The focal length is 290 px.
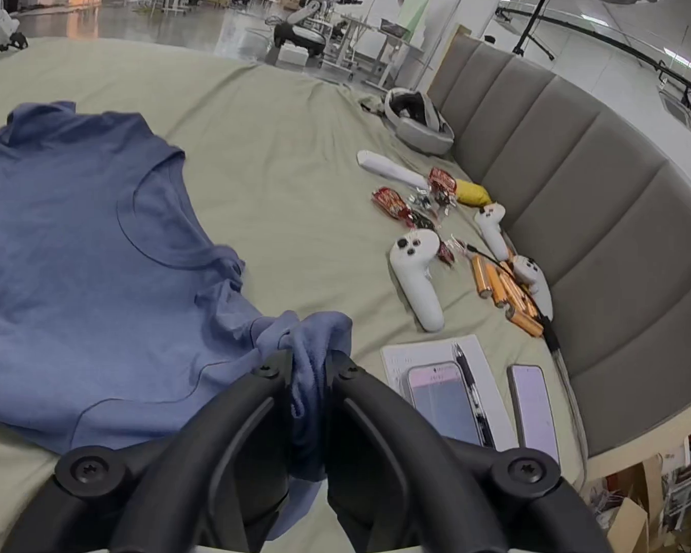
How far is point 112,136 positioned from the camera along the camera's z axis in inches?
10.93

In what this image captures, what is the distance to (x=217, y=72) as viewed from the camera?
0.560m

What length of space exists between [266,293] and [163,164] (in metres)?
0.222

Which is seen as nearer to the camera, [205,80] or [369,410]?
[369,410]

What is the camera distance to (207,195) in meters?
0.308

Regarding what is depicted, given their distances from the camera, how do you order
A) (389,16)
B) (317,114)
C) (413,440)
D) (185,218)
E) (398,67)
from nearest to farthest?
(413,440) < (185,218) < (317,114) < (398,67) < (389,16)

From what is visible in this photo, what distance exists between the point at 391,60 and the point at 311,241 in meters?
4.011

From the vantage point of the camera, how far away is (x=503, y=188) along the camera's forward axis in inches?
22.66

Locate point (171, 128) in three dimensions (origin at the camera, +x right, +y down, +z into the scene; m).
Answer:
(-0.264, -0.221, 0.351)

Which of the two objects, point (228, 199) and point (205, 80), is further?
point (205, 80)

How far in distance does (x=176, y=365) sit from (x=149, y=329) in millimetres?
39

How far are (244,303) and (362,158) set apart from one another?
1.213 ft

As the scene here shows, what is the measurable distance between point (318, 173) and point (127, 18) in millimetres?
5311

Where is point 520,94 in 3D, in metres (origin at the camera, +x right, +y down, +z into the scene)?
(0.422, -0.394, 0.513)

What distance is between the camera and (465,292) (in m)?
0.406

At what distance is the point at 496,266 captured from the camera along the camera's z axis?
467 mm

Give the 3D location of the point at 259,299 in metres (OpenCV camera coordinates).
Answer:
(-0.079, 0.022, 0.262)

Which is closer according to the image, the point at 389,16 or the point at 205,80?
the point at 205,80

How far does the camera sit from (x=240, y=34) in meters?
3.003

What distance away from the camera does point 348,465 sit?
0.081 m

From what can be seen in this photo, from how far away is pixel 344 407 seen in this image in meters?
0.082

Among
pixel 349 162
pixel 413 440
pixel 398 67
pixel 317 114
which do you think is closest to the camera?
pixel 413 440

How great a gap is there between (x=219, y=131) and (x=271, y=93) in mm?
264
